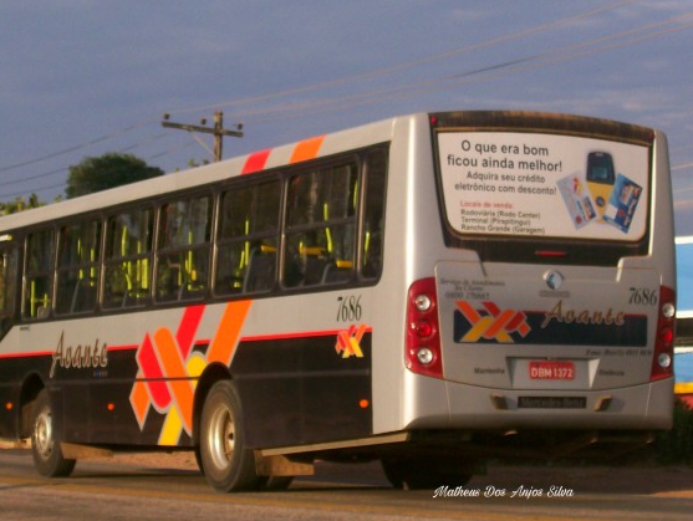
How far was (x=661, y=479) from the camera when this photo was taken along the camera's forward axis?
753 inches

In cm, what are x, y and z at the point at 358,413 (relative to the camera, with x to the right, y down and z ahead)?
(11, 132, 1339)

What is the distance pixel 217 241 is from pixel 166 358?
5.18ft

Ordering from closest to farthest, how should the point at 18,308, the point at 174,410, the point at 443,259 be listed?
the point at 443,259, the point at 174,410, the point at 18,308

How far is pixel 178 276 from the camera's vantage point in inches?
650

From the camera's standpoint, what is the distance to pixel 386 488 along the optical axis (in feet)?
56.1

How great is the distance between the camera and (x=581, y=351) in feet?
43.7

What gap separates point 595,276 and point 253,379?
355 cm

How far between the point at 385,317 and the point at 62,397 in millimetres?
6834

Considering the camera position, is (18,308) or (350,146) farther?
(18,308)

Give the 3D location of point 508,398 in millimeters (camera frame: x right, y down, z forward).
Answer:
(1356, 1158, 13002)

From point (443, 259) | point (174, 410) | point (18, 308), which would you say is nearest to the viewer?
point (443, 259)

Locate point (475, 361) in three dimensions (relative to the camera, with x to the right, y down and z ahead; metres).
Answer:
(1.08, 0.84, 12.94)

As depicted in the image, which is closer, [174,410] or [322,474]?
[174,410]

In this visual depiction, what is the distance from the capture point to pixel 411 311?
12.8m

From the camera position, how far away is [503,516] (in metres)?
11.7

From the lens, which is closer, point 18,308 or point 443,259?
point 443,259

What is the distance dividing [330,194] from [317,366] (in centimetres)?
156

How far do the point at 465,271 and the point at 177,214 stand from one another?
4.67m

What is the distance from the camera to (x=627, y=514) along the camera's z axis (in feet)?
39.0

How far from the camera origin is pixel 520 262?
518 inches

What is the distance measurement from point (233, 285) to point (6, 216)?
631cm

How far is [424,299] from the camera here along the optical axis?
506 inches
